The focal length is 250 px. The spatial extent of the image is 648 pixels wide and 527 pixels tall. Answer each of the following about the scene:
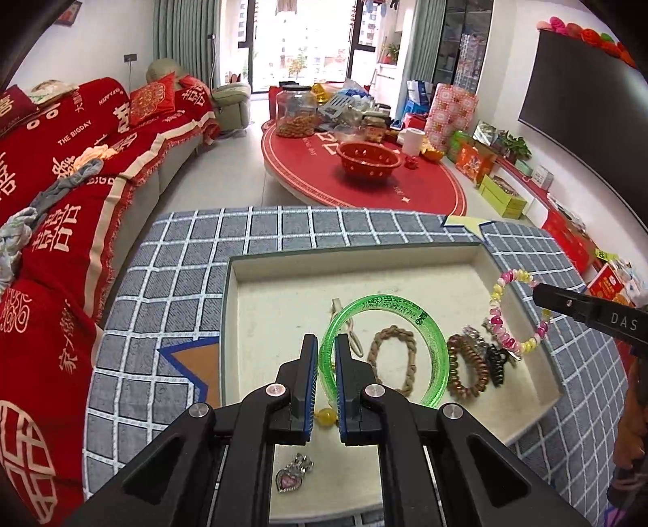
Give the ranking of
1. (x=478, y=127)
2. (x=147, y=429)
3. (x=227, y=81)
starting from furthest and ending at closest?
(x=227, y=81) → (x=478, y=127) → (x=147, y=429)

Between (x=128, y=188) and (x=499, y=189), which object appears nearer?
(x=128, y=188)

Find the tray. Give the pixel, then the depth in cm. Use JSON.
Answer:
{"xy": [405, 260], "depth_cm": 26.2}

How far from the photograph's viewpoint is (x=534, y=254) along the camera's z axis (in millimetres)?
334

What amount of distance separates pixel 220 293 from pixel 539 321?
1.271 ft

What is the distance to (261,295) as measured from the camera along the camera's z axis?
0.231 m

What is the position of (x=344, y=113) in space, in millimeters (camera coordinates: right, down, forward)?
(78, -712, 920)

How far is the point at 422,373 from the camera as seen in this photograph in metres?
0.191

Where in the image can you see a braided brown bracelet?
(395, 359)

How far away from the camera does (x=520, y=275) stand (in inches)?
6.39

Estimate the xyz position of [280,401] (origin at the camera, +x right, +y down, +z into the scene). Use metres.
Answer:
(-0.014, 0.038, 0.070)

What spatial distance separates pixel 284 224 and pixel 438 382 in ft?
0.834

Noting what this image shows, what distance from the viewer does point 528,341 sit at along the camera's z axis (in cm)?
14.0

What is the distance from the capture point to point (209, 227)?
0.293 m

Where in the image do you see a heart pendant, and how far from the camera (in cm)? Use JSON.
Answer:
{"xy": [290, 478], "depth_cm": 12.9}

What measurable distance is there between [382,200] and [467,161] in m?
1.890

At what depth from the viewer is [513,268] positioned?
30.1 cm

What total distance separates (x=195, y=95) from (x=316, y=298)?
6.441 ft

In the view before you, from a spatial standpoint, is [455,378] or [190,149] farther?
[190,149]

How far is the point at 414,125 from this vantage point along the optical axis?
214.4cm

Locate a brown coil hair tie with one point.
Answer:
[466, 371]
